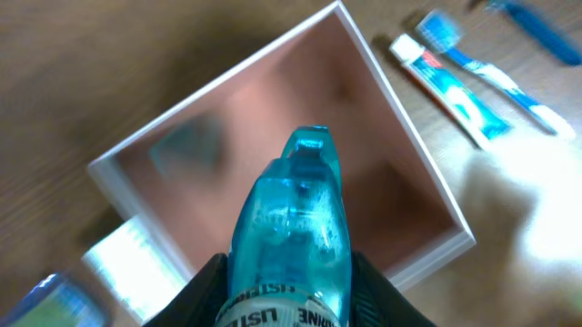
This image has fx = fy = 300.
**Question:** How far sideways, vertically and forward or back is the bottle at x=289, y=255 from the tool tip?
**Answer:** 0 mm to the right, then 17 mm up, then 12 mm back

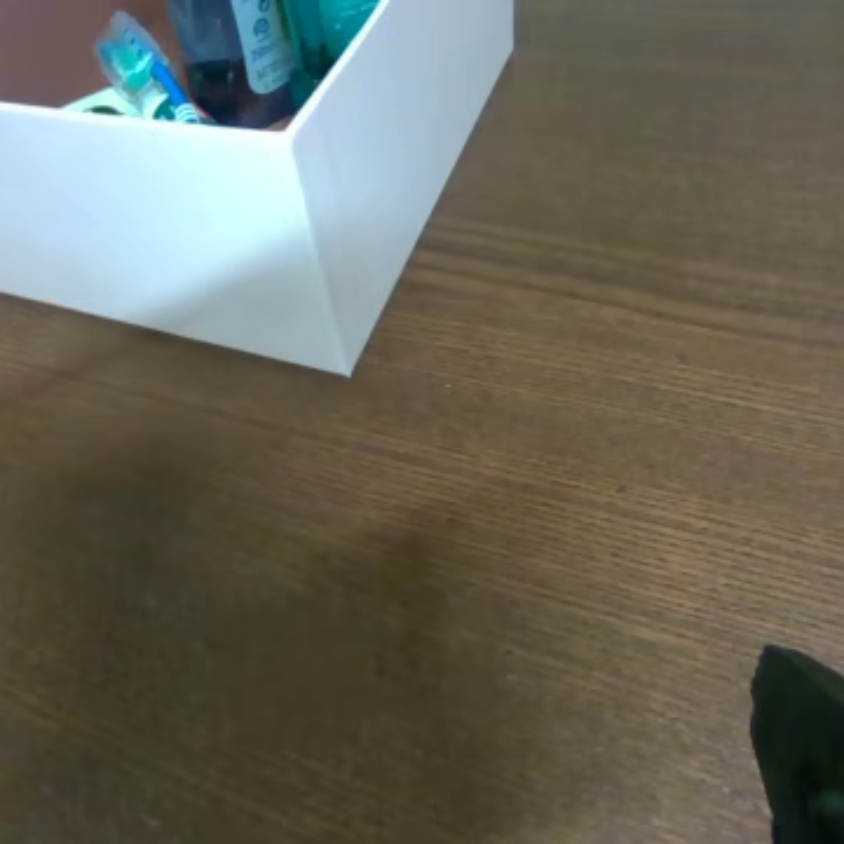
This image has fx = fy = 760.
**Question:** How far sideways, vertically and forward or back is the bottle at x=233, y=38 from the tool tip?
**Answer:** 46 mm to the left, then 83 mm up, then 253 mm forward

